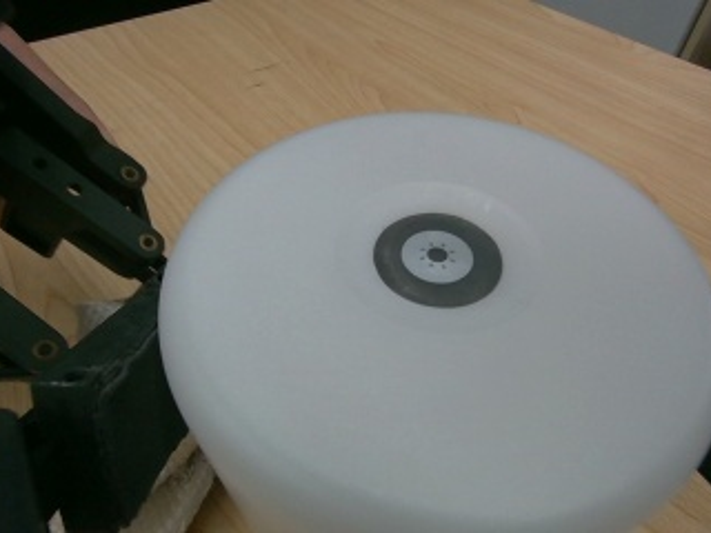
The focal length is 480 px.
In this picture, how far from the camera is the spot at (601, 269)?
0.072 metres.
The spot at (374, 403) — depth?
0.058 metres.
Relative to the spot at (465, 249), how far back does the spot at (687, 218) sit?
0.180 metres.
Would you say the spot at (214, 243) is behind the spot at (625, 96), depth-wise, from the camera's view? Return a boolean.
False
